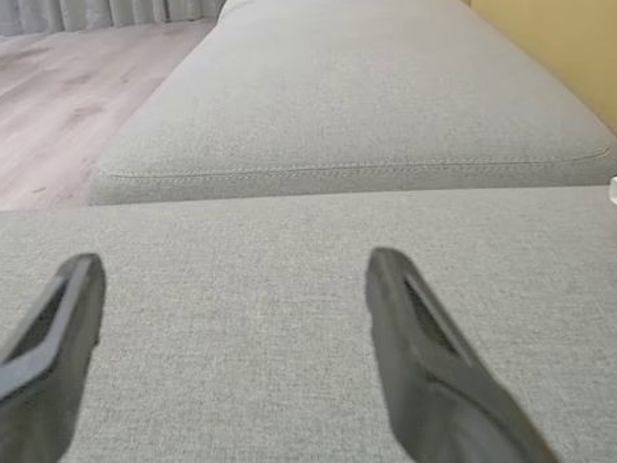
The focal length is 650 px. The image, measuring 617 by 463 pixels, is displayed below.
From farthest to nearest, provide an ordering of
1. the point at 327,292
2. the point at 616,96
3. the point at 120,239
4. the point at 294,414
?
the point at 616,96 → the point at 120,239 → the point at 327,292 → the point at 294,414

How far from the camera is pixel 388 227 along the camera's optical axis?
407 millimetres

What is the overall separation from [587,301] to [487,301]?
46 mm

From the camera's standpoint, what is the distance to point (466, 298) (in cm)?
32.9

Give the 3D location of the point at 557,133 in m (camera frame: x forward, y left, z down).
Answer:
(0.659, -0.237, -0.094)

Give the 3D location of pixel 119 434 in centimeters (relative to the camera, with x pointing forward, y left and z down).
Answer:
(25.0, 7.4, 8.0)

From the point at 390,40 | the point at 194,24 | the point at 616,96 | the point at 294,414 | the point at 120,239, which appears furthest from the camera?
the point at 194,24

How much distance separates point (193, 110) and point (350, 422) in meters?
0.552

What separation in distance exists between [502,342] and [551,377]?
0.027m

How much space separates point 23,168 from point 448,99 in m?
1.282

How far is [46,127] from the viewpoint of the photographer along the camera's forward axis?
6.297 ft

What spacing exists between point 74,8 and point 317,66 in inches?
126.19

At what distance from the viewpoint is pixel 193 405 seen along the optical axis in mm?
264

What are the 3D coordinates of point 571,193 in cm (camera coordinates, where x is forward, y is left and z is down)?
(45.9, -17.4, -2.6)

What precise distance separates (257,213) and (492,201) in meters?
0.155

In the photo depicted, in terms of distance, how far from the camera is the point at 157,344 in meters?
0.299

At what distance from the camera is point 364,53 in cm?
88.3

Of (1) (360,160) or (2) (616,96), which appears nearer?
(1) (360,160)

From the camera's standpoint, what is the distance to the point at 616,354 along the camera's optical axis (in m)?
0.292

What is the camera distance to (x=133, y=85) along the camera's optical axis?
2.335 meters

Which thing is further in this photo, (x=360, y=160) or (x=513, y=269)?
(x=360, y=160)

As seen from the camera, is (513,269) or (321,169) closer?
(513,269)

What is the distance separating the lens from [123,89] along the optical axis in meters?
2.275
